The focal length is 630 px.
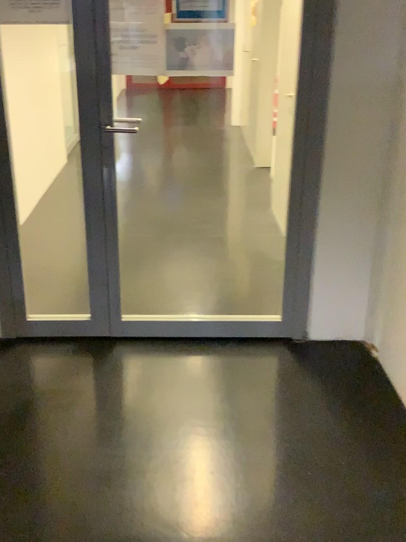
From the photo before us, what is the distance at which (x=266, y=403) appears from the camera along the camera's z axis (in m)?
2.64

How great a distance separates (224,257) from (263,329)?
95cm

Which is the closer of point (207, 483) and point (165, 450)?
point (207, 483)

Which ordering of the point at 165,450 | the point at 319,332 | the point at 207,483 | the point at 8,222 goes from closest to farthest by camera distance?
the point at 207,483
the point at 165,450
the point at 8,222
the point at 319,332

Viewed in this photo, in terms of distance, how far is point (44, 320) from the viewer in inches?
122

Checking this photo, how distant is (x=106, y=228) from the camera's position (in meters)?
2.87

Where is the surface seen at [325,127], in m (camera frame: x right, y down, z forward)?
(0.52, -0.61, 2.68)

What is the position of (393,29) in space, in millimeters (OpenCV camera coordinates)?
(764, -967, 2512)

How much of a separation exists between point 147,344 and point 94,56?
1.37 metres

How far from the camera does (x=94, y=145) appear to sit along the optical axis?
2.70 metres

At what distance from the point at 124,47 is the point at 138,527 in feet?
6.03

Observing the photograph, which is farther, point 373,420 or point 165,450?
point 373,420

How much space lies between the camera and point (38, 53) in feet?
14.5

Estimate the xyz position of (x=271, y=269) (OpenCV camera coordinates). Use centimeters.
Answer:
(42, -1, 388)

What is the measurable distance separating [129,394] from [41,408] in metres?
0.37

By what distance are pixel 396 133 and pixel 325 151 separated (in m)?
0.30

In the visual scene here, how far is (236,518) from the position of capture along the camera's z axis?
2.07 m

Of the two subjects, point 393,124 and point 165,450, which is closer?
point 165,450

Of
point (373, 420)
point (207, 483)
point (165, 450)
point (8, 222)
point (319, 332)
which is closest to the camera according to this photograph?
point (207, 483)

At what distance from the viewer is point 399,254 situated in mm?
2648

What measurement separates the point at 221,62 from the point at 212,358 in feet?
4.37

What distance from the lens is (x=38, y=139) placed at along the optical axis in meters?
4.61

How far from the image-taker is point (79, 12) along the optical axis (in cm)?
249
